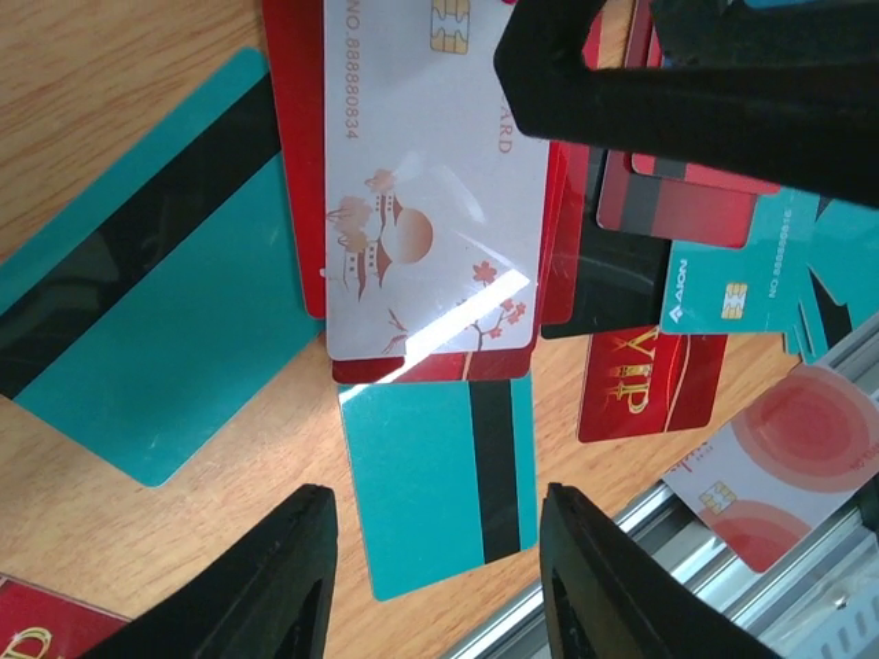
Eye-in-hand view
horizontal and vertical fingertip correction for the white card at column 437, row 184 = left by 0.1 cm, up by 4.7 cm
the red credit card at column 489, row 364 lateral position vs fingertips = right by 1.3 cm
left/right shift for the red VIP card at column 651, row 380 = right by 6.6 cm
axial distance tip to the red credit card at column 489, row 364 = 5.2 cm
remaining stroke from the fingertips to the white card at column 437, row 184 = 5.4 cm
